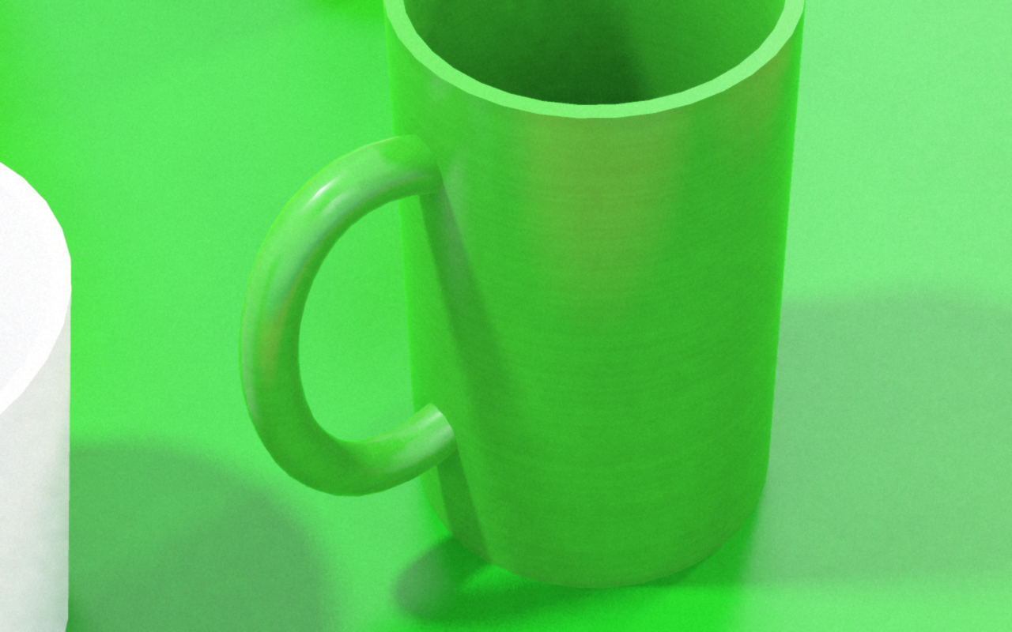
<question>Depth of the mug located at (x=560, y=277) from the viewer in cm?</question>
<answer>39.9 cm</answer>
<question>Depth of the spot at pixel (x=350, y=484) from the viewer in cm?</question>
<answer>43.2 cm</answer>
<question>Depth of the spot at pixel (x=156, y=612) from the viewer in cm?</question>
<answer>45.3 cm</answer>
<question>Depth of the spot at pixel (x=992, y=423) from the viewer in cm?</question>
<answer>48.1 cm</answer>
<question>Depth of the spot at pixel (x=459, y=287) from the viewer in cm?</question>
<answer>41.2 cm</answer>
<question>Depth of the spot at pixel (x=860, y=178) from the viewer in cm?</question>
<answer>53.1 cm</answer>
<question>The spot at pixel (x=587, y=333) — depth in cm?</question>
<answer>40.7 cm</answer>
